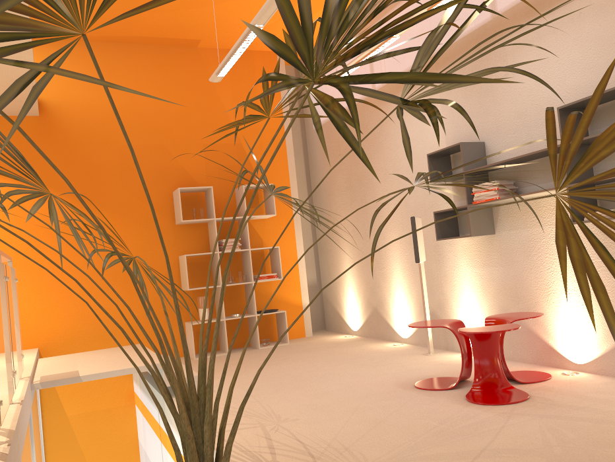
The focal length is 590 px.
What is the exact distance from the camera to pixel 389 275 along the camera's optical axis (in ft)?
21.4

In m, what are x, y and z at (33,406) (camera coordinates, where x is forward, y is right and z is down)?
(5.32, -2.49, 1.59)

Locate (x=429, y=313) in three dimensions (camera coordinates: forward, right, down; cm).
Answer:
(555, 116, 78)

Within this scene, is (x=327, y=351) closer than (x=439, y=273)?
No

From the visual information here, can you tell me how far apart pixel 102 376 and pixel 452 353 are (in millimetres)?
3069

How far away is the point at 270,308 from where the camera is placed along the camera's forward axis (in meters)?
7.57

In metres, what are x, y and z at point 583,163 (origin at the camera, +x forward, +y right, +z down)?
(1.60, 0.76, -0.19)

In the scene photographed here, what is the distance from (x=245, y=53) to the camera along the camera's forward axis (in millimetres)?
7748

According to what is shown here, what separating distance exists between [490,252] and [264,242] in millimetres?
3384

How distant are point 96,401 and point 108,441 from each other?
1.58 ft

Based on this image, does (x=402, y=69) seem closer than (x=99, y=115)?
Yes

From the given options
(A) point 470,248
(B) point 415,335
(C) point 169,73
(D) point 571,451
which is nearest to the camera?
(D) point 571,451

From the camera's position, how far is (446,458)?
9.07ft

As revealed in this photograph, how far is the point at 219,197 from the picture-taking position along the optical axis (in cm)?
744

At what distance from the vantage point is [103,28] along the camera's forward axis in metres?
6.65

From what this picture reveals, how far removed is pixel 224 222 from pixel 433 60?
5.88 metres

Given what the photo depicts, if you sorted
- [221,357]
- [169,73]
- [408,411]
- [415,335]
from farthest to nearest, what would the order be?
[169,73]
[221,357]
[415,335]
[408,411]

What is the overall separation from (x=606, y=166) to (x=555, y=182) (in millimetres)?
2653

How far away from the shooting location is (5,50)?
4.14 ft

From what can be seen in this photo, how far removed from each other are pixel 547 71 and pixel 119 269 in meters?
5.01

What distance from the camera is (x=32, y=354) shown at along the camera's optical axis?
232 inches

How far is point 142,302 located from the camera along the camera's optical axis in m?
1.66

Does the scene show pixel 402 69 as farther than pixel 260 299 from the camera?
No
